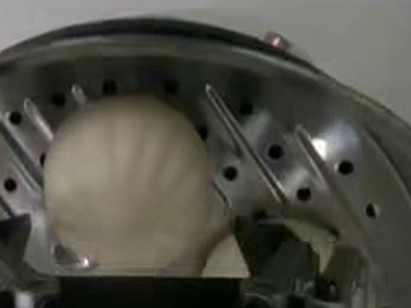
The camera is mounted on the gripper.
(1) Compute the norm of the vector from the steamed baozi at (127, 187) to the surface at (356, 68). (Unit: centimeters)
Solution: approximately 22.7 centimeters
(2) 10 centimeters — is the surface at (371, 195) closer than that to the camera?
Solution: nope
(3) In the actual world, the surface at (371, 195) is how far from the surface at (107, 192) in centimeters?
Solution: approximately 12.3 centimeters
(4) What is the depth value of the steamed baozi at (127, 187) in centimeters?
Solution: approximately 23.8 centimeters
